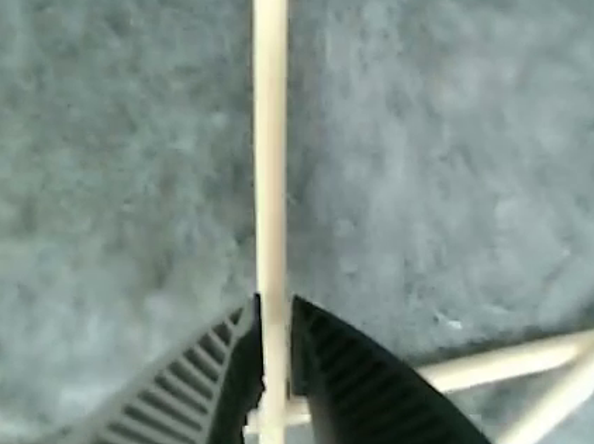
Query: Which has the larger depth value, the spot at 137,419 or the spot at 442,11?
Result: The spot at 442,11.
